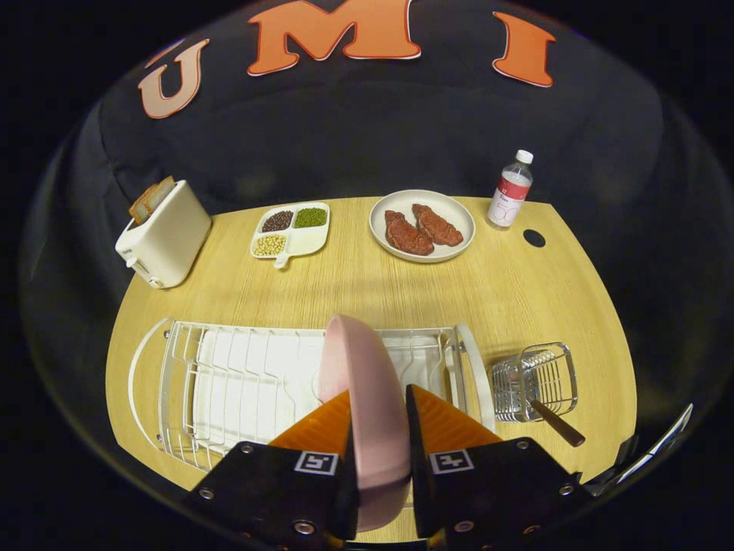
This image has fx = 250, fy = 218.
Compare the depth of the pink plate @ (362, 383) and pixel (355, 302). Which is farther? pixel (355, 302)
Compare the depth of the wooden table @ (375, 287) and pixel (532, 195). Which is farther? pixel (532, 195)
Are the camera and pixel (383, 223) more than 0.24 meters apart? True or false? True
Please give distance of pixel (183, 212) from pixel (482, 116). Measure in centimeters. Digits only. 64.8
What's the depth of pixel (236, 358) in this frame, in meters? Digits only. 0.303
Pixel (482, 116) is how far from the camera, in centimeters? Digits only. 37.1
